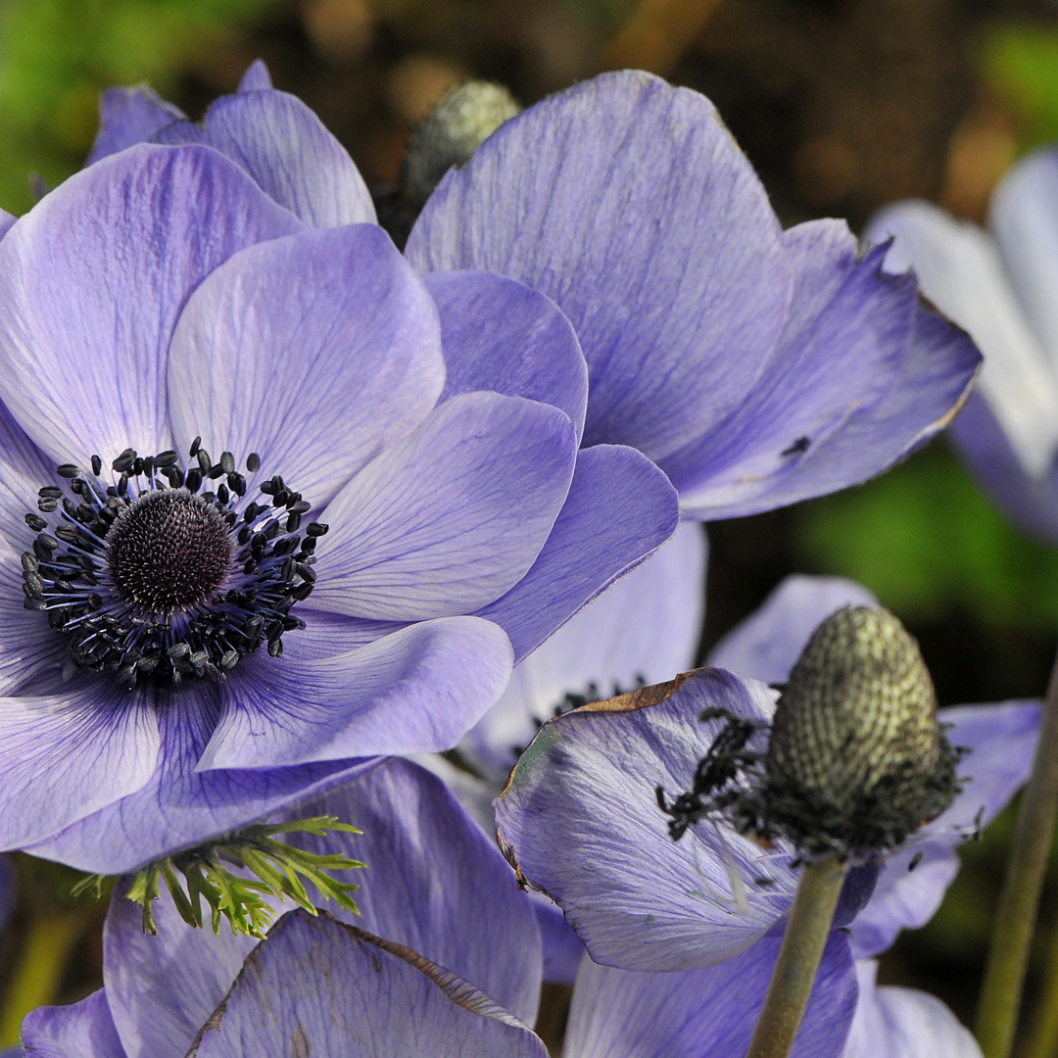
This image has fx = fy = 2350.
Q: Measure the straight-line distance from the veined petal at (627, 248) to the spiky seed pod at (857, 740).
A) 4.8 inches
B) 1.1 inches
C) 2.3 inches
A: C) 2.3 inches
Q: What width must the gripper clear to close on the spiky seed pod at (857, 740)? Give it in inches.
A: 0.5 inches
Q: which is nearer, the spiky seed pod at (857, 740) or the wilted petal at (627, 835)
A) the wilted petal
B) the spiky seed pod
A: B) the spiky seed pod
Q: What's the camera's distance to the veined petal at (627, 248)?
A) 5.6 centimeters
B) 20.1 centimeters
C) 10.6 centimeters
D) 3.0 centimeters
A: B) 20.1 centimeters
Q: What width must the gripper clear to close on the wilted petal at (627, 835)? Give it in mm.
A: 21 millimeters
